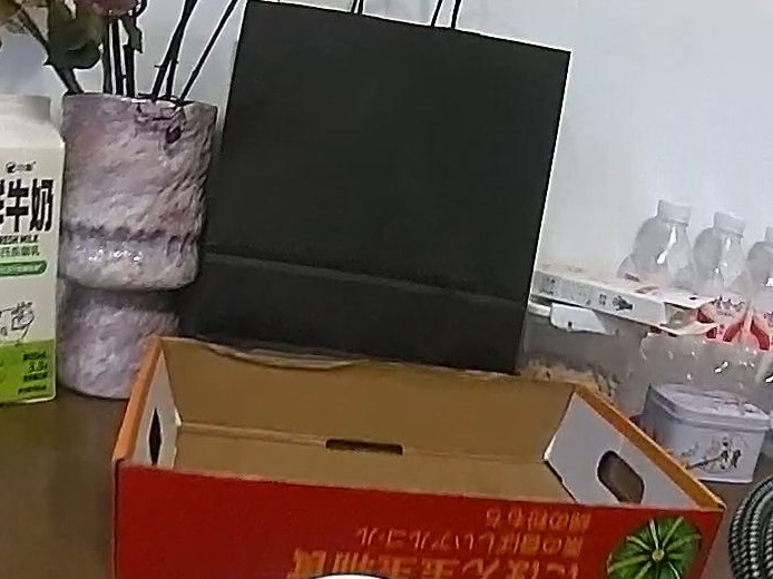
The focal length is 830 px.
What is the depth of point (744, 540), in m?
0.19
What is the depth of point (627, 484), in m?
0.55
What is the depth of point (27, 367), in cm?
61.5
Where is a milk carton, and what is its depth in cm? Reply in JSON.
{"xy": [6, 182], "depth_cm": 55.4}
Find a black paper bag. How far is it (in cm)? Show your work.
Position in the image: (377, 192)
Edge pixels: (215, 163), (540, 221)
Apparent span = sqrt((540 - 215)**2 + (221 - 163)**2) = 330 px
True span ~ 25.7 cm
Distance from the camera = focal length * true span / apparent span = 830 * 25.7 / 330 = 64.6 cm
